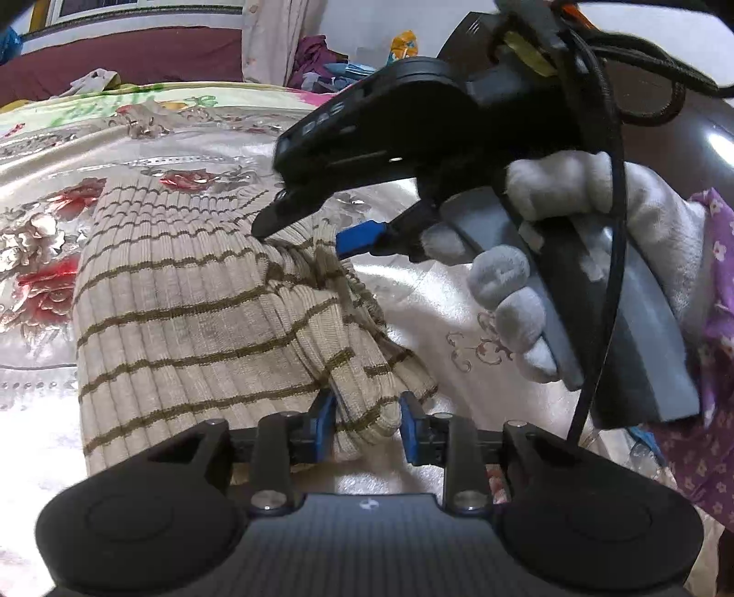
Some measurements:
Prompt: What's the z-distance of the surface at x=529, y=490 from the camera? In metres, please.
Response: Estimated at 0.058 metres.

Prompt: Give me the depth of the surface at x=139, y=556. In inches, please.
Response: Looks like 1.4 inches.

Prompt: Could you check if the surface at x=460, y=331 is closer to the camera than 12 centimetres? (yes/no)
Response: No.

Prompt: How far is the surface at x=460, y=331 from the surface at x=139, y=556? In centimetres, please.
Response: That's roughly 25.8 centimetres.

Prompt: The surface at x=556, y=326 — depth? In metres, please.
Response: Estimated at 0.102 metres.

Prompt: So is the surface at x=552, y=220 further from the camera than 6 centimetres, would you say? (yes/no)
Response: Yes.

